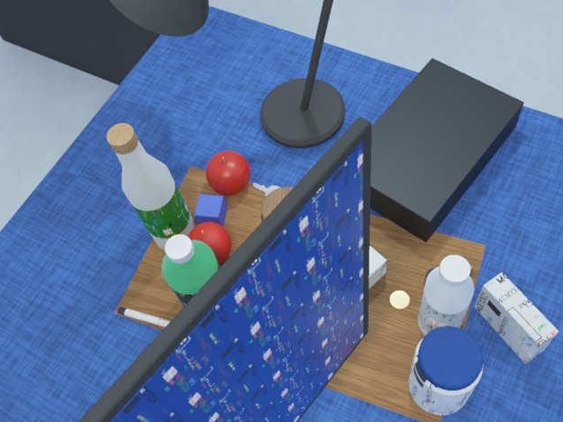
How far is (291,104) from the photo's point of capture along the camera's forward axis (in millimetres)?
948

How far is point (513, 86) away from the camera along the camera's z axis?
80.45 inches

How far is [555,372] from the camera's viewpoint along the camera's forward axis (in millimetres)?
731

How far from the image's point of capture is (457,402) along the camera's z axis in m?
0.67

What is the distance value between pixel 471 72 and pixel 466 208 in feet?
4.52

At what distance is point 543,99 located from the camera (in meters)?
2.00

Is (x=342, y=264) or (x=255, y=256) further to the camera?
(x=342, y=264)

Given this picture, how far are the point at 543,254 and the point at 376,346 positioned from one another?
0.25 meters

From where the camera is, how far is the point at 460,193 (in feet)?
2.75

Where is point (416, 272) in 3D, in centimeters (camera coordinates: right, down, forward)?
(17.4, 7.9, 81.1)

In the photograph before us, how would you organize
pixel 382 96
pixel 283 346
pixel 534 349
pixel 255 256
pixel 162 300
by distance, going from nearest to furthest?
1. pixel 255 256
2. pixel 283 346
3. pixel 534 349
4. pixel 162 300
5. pixel 382 96

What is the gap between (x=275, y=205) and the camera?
0.74 metres

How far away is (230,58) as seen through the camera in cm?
103.4

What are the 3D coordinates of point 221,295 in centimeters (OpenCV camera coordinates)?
(-2.9, 4.1, 30.3)

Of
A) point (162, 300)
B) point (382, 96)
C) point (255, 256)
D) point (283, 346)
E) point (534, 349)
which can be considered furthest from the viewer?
point (382, 96)

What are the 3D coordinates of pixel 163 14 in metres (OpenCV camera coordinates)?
(-0.133, -0.221, 0.707)

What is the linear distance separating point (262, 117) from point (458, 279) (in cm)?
42.9

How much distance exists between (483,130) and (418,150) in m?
0.09

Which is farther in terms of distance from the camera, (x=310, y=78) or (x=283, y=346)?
(x=310, y=78)

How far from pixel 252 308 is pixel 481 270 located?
534mm

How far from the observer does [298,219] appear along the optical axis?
32.7cm

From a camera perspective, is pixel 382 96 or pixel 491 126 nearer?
pixel 491 126

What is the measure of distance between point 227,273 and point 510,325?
51.4cm
